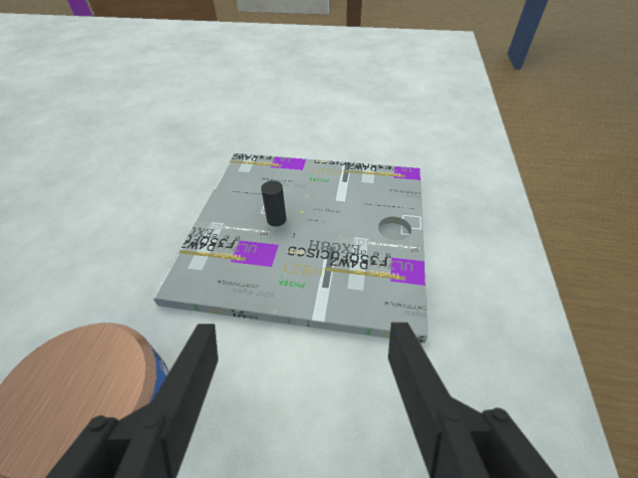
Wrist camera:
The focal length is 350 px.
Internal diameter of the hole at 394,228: 3 cm
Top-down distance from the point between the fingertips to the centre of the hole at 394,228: 15 cm
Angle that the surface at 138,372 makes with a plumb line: 90°
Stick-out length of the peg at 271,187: 4 cm
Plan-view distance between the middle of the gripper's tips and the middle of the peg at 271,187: 15 cm
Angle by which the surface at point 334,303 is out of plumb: 90°
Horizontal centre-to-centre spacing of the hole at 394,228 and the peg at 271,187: 10 cm
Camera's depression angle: 48°
